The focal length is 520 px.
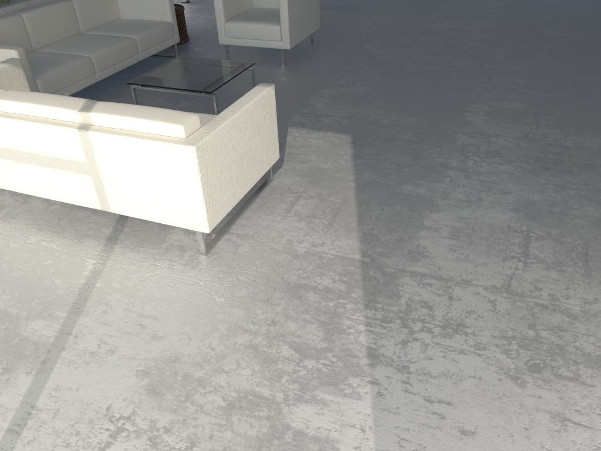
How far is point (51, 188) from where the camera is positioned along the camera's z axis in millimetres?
2650

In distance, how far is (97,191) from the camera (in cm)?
253

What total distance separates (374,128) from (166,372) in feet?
7.65

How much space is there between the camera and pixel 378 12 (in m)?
6.51

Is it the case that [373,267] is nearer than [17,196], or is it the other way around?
[373,267]

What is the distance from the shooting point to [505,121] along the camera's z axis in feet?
12.0

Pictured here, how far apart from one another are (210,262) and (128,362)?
2.09 ft

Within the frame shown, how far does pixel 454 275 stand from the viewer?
232 cm

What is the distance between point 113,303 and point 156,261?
309 millimetres

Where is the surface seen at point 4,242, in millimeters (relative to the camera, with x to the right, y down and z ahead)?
(-1520, 86, 2677)

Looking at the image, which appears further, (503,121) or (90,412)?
(503,121)

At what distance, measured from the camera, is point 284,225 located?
2698mm

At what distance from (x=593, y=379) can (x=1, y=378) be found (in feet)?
7.04

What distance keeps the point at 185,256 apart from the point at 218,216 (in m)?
0.27

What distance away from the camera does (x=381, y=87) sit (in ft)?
14.1

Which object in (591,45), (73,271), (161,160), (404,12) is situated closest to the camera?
(161,160)

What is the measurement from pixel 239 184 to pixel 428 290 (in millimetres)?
1038

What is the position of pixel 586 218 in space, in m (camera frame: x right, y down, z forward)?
(1.45, -0.03, 2.63)

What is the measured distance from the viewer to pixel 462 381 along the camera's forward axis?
1840mm

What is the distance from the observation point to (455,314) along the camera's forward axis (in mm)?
2113

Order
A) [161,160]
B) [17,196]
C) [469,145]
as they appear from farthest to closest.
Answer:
[469,145]
[17,196]
[161,160]

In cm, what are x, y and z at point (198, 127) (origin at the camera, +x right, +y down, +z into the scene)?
(-45, -43, 230)

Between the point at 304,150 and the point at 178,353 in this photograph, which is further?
the point at 304,150
